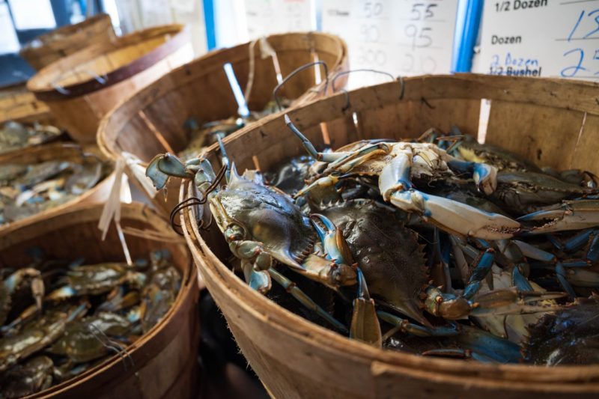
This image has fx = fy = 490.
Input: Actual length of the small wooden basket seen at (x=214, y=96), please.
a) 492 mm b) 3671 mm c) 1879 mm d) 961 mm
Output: a
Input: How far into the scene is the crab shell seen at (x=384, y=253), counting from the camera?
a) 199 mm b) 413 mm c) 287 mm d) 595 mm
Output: b
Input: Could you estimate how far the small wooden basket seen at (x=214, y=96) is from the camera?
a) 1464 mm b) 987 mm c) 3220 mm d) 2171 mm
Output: b
